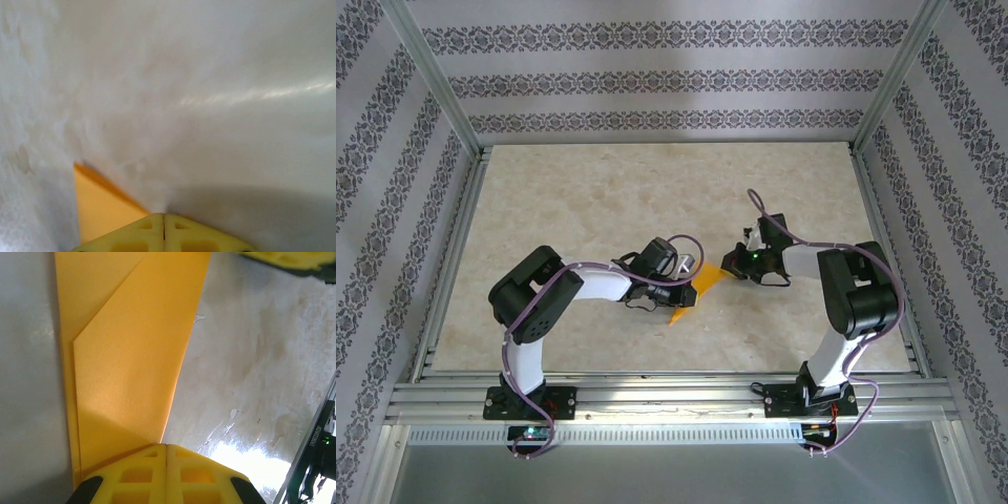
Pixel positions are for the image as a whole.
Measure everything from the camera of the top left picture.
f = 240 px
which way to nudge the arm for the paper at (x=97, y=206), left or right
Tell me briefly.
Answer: From what I can see, left.
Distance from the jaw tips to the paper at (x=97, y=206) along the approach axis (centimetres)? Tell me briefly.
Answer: 3.0 cm forward.
